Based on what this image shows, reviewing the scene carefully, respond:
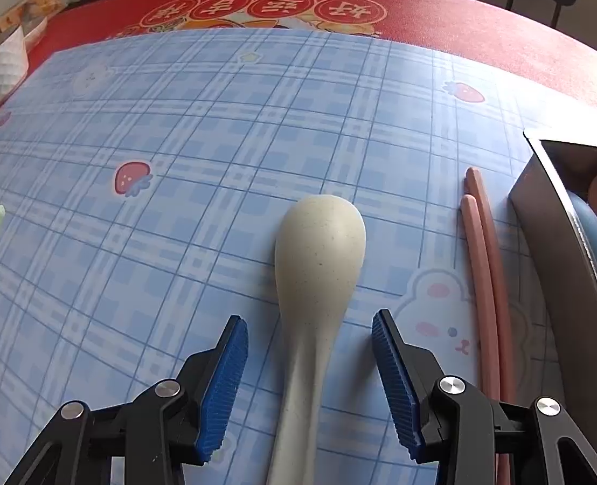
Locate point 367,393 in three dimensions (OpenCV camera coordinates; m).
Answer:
(0.025, 0.056, 0.113)

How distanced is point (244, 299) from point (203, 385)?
0.057 metres

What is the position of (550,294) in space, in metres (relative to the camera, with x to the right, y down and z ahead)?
(0.113, 0.023, 0.118)

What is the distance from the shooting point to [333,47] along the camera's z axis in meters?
0.227

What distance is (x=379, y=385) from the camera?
4.48 inches

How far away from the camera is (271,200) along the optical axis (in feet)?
0.516

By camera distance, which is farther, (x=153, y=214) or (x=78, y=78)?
(x=78, y=78)

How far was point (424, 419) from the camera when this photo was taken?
6.7 centimetres

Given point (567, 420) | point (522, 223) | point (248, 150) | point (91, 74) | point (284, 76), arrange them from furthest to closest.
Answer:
point (91, 74) → point (284, 76) → point (248, 150) → point (522, 223) → point (567, 420)

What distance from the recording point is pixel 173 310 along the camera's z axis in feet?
0.438

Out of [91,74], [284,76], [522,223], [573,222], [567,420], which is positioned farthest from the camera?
[91,74]

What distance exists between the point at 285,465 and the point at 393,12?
365 mm

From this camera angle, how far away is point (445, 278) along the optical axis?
13.2 centimetres

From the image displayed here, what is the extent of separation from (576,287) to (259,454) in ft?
0.454

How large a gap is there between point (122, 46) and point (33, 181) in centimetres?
18.4

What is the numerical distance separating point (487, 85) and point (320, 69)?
0.126 metres

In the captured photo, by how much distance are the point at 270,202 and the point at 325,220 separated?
0.124ft

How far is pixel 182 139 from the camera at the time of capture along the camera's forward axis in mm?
185

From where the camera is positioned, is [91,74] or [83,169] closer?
[83,169]

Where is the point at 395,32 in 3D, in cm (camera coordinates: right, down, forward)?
(8.4, -18.5, 24.2)

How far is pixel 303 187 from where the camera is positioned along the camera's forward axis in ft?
0.524

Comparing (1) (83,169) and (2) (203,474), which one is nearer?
(2) (203,474)

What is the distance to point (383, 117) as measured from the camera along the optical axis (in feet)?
0.599
